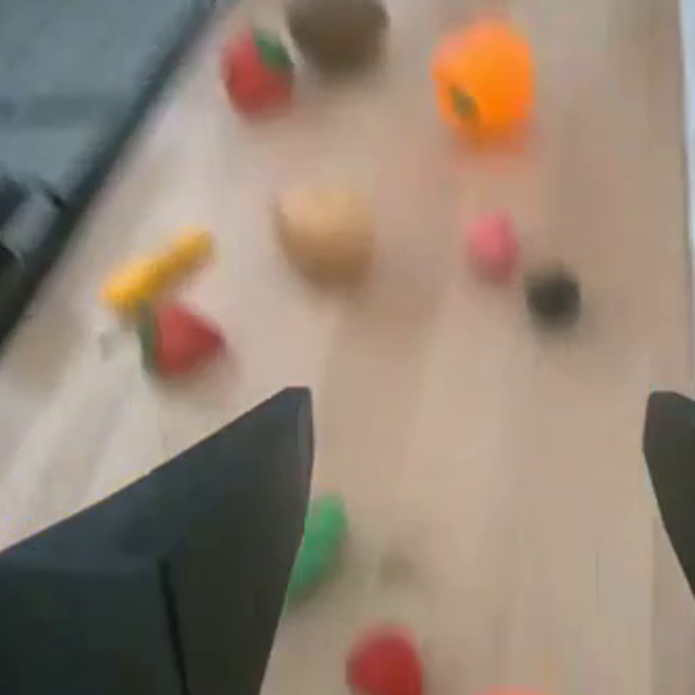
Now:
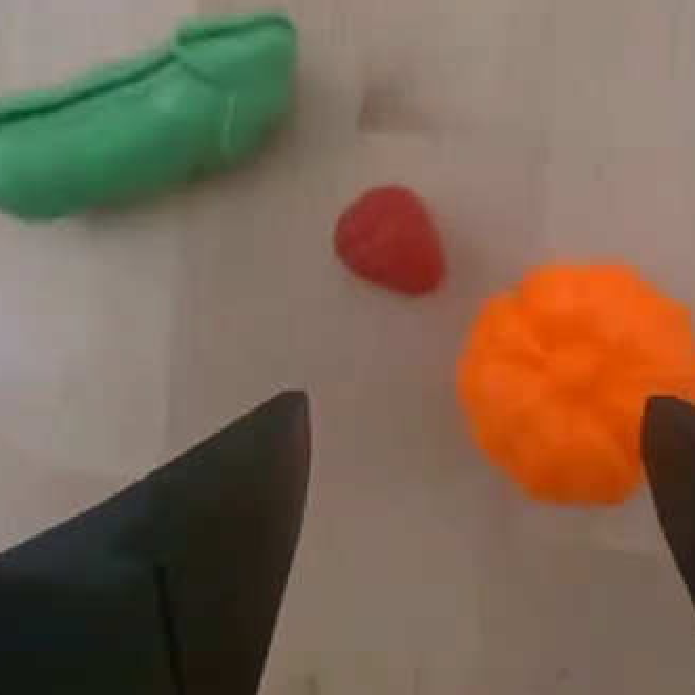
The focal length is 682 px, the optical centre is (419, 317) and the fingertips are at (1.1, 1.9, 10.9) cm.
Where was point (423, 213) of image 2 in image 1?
[412, 649]
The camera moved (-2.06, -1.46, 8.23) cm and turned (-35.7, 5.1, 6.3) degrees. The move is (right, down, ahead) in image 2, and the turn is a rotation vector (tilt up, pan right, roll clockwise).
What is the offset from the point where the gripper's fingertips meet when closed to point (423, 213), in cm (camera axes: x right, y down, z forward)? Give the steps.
Match in image 1: (412, 649)
Lens distortion: small
Without the rotation = (412, 649) rotated by (35.7, -5.1, -6.3) degrees = (363, 203)
Disparity in x = 363 − 423 = -60 px
Pixels from centre = 363 − 419 = -56 px
Depth = (focal length × move right − pixels from centre × move ahead) ÷ disparity = (682 × (-2.06) − (-56) × 8.23) ÷ (-60) = (-1404.92 − (-460.88)) ÷ (-60) = -944.04 ÷ (-60) = 15.7 cm
Right of the camera = (x − centre x) × depth ÷ focal length = (423 − 419) × 15.7 ÷ 682 = 0.1 cm
Down from the camera = (y − centre y) × depth ÷ focal length = (213 − 317) × 15.7 ÷ 682 = -2.4 cm
From the fingertips = (right, down, depth) − fingertips = (0.1, -2.4, 15.7) − (1.1, 1.9, 10.9) = (-1.0, -4.3, 4.8) cm
If I closed now, would that point be between the fingertips? no
